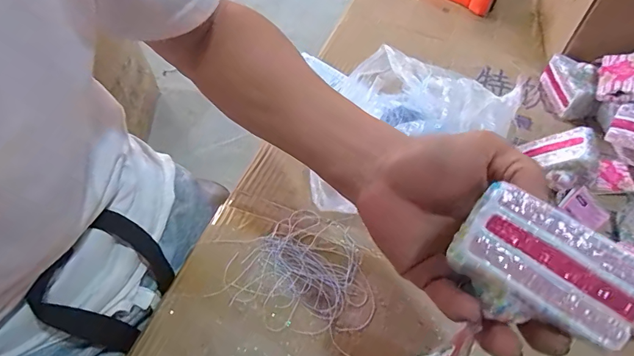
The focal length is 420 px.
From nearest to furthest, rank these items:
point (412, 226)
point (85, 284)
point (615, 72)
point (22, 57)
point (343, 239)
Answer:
1. point (22, 57)
2. point (412, 226)
3. point (85, 284)
4. point (343, 239)
5. point (615, 72)

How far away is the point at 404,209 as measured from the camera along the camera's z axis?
28.1 centimetres

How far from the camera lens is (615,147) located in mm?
547

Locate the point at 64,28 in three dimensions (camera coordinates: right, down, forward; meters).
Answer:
(-0.143, -0.084, 0.232)

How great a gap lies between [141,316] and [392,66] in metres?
0.43

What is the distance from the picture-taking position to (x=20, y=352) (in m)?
0.34

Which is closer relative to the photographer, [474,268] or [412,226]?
[474,268]

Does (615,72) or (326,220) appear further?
(615,72)

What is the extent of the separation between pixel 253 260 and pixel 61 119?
0.786ft

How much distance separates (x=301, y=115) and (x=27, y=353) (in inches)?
11.64

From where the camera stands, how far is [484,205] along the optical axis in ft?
0.74

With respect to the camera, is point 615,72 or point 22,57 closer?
point 22,57

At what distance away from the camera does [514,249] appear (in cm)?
21.9

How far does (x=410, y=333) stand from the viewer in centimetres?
39.8

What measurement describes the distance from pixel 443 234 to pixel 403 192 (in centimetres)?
3.9

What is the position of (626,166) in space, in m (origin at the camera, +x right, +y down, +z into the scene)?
(0.384, -0.014, 0.526)

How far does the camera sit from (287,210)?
0.48 m

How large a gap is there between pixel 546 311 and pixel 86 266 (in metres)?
0.34

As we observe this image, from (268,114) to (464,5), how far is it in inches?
22.04

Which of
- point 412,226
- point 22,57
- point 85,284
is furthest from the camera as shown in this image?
point 85,284

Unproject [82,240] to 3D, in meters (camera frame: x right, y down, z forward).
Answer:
(-0.203, 0.054, 0.358)

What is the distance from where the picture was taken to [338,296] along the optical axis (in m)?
0.42

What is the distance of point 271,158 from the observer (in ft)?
1.71
